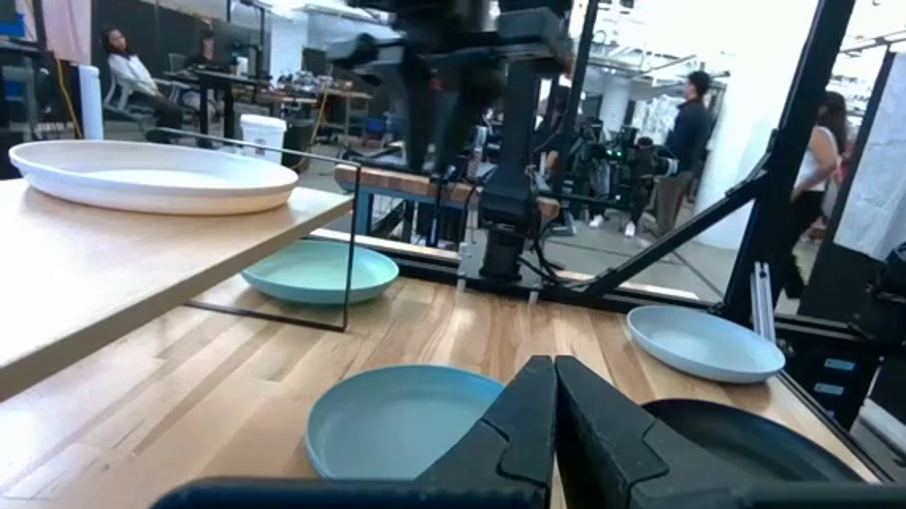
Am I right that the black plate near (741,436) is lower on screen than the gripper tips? Yes.
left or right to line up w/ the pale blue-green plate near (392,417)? Left, that's it.
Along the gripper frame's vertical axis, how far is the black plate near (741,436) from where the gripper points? The up/down offset of the black plate near (741,436) from the tool axis, in the end effector's frame, is 9.1 in down.
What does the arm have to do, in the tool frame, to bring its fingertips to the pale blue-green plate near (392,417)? You'd move 4.3 in left, 7.3 in down and 10.4 in forward.
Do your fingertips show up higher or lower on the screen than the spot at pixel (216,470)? In the image, the fingertips appear higher than the spot at pixel (216,470).
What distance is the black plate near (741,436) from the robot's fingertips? Around 16.9 in, I'd say.
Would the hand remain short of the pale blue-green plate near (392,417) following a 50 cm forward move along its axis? no
